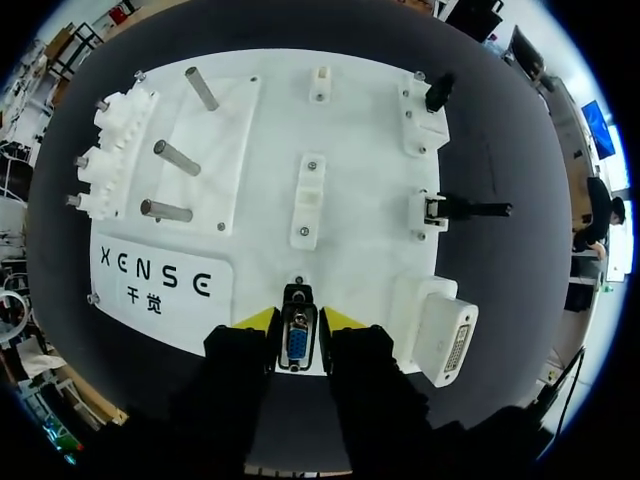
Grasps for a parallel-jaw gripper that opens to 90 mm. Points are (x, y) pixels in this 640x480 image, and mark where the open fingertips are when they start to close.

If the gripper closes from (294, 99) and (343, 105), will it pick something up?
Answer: No

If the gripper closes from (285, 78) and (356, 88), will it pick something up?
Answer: Yes

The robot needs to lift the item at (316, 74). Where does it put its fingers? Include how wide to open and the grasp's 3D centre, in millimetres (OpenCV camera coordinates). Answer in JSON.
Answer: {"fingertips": [[296, 83], [343, 88]], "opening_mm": 35, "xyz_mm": [9, -109, 127]}

